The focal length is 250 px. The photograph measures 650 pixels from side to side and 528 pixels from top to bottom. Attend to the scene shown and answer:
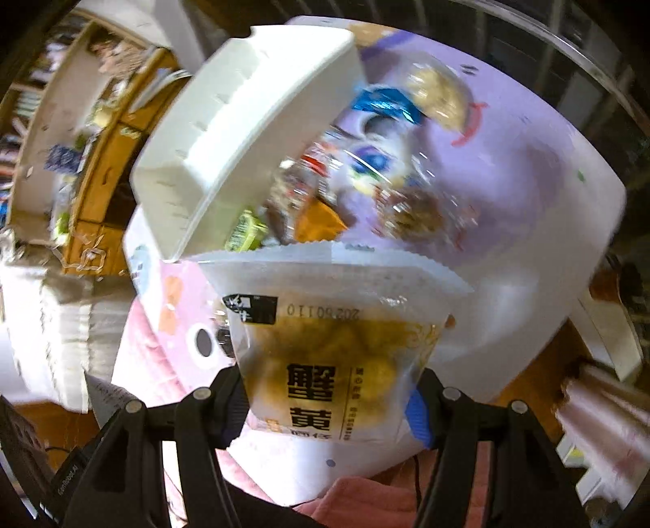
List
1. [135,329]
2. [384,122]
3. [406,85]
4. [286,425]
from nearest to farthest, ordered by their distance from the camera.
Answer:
[286,425] < [406,85] < [384,122] < [135,329]

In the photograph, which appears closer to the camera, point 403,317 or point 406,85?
point 403,317

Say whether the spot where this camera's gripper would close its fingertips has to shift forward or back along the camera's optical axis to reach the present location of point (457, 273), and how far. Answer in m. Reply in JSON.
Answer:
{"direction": "forward", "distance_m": 0.070}

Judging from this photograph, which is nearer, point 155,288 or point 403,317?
point 403,317

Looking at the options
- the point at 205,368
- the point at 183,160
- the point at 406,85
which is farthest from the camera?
the point at 183,160

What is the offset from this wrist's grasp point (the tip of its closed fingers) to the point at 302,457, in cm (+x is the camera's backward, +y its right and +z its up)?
(-12.2, -3.0, -18.5)

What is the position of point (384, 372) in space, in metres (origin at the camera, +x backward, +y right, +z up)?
(-0.079, 0.020, -0.031)

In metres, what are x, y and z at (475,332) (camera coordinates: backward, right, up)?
(-0.191, 0.134, -0.047)

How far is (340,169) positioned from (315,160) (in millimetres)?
50

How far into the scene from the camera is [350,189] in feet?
0.776

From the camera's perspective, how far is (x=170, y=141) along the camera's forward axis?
0.308m

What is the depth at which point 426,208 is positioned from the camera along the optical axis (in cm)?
18.2

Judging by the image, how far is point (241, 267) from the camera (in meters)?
0.076

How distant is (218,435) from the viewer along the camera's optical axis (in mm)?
61

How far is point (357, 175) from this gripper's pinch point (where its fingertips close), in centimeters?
14.8

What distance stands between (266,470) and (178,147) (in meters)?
0.531

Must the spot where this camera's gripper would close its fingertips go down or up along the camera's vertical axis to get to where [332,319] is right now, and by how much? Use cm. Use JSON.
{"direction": "up", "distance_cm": 2.5}

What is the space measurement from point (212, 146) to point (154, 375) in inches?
25.72

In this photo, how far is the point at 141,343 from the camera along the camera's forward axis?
0.597 metres

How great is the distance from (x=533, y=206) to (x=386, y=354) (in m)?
0.222

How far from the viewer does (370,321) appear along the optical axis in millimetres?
74

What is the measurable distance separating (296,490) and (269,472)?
0.047 m

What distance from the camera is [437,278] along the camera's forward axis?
76 millimetres

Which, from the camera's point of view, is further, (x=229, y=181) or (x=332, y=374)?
(x=229, y=181)

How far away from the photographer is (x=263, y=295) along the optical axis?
77 millimetres

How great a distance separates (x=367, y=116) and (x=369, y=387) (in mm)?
272

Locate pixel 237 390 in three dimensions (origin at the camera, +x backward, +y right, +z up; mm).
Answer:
(-84, -34, -42)
